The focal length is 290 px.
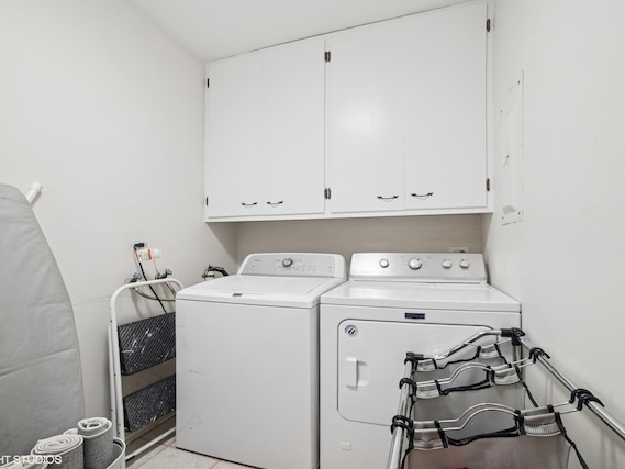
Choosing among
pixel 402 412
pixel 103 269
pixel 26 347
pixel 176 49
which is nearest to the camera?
pixel 402 412

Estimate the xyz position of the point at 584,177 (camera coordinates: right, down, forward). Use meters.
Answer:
(0.68, -0.14, 0.71)

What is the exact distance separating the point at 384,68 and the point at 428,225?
1070mm

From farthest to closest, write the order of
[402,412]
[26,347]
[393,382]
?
1. [393,382]
2. [26,347]
3. [402,412]

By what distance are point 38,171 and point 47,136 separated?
0.17 meters

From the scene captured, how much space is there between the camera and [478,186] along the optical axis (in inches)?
63.7

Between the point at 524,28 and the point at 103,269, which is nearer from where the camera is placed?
the point at 524,28

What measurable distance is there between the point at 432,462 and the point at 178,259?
1831 mm

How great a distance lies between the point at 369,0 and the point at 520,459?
2110 mm

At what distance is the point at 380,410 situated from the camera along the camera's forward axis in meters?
1.32

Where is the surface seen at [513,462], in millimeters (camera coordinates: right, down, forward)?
(511, 580, 725)

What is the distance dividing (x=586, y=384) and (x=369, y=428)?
929 millimetres

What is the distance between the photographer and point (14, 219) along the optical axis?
112 centimetres

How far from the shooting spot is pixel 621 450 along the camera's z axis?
1.87 ft

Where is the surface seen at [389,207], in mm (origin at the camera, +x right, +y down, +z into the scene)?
(477, -170, 1791)

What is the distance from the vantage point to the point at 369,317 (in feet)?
4.39

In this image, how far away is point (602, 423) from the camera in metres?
0.63

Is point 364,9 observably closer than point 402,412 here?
No

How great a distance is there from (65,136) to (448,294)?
1.98 m

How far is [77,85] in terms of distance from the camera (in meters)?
1.49

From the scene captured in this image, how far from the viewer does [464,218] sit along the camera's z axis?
1.99 m

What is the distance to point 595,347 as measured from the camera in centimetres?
66
